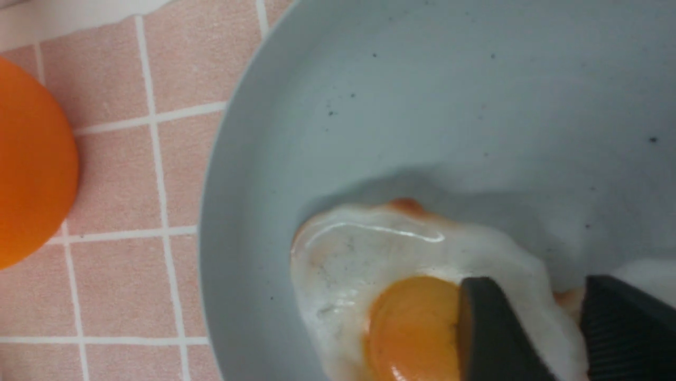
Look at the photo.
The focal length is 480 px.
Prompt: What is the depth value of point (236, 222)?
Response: about 6.4 inches

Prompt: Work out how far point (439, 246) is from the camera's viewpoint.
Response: about 5.5 inches

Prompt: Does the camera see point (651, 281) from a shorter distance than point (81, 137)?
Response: yes

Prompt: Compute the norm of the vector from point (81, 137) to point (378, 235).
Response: about 5.1 inches

